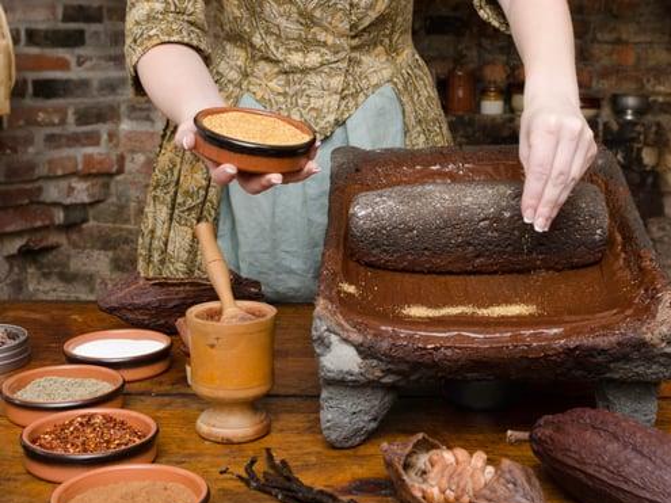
camera to the mortar and pestle at pixel column 229, row 355 distance pls
In m, please. Reply in plain English. -> It's 1.40 m away.
Estimate the distance between the camera and point column 565, row 262. In m, please. Reply in plain English. -> 1.54 m.
Taking the small clay bowl at pixel column 86, row 461 as the closer one, how much farther is the cocoa pod husk at pixel column 166, row 298, in m? Reply in plain English. -> About 0.32 m.
What depth does the camera see the ceramic bowl with orange powder at pixel column 252, row 140 at, in m? Reply in plain English. -> 1.47 m.
Now determine: point column 500, row 206 or point column 52, row 453, which is farther from the camera? Reply in plain English. -> Point column 500, row 206.
What distance is point column 366, row 255 from the camera at, in m? Reply in plain English. -> Somewhere near 1.54 m.
Compute the norm of the vector from the mortar and pestle at pixel column 229, row 355 to the ceramic bowl with orange powder at pixel column 252, row 140. In m, please. Reply in plain English. -> 0.21 m
